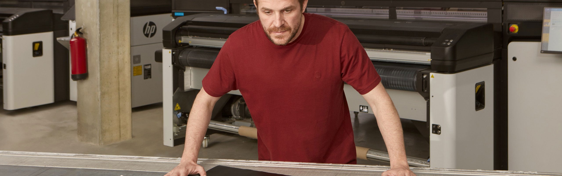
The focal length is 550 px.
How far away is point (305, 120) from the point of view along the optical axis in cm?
170

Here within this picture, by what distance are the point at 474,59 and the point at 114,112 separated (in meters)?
2.85

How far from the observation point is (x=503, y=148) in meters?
3.20

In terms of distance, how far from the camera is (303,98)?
1.66 meters

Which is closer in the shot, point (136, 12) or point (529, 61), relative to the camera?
point (529, 61)

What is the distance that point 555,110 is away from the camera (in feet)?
9.72

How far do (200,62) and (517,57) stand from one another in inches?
78.3

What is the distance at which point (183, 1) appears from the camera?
14.3 ft

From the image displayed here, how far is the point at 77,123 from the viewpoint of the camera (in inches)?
176

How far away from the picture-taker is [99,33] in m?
4.14

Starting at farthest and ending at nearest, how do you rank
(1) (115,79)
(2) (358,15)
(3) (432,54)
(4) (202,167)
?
(1) (115,79) > (2) (358,15) > (3) (432,54) > (4) (202,167)

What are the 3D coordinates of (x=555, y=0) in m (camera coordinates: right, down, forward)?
(1.43, -0.45, 2.87)

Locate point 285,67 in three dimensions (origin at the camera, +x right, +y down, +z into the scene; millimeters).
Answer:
(12, -60, 1621)

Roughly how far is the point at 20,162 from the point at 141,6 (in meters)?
3.65

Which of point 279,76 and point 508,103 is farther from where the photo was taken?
point 508,103

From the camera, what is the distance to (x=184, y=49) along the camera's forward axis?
388cm

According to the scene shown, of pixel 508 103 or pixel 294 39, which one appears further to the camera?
pixel 508 103

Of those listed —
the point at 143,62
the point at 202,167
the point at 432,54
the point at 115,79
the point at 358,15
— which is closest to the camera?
the point at 202,167

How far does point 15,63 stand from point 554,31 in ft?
14.7

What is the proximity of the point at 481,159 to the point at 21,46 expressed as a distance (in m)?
4.14

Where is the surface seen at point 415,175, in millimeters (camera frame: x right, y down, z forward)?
(356, 231, 1455)

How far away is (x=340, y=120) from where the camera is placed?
1.76 m

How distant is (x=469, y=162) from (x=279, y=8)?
1.86 m
